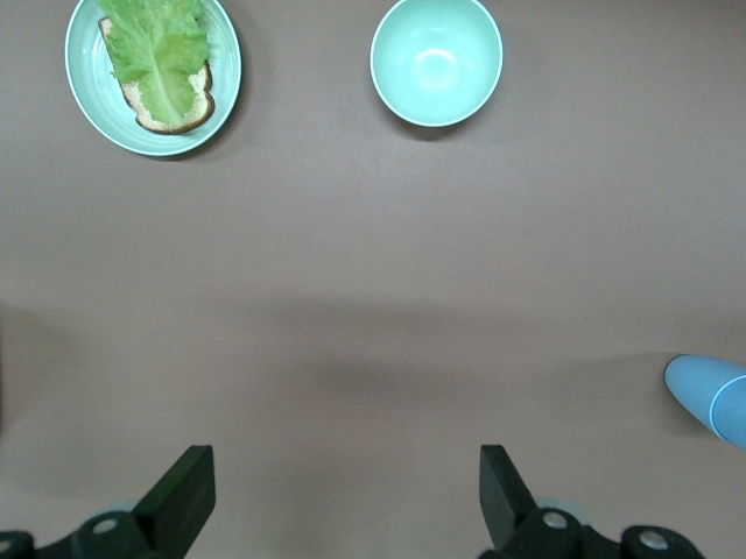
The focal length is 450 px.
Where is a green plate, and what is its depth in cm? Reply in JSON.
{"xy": [97, 92], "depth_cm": 51.8}
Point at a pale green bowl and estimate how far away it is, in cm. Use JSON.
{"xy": [436, 51], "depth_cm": 49.5}
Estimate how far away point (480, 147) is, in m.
0.521
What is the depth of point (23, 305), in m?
0.577
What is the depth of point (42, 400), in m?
0.598
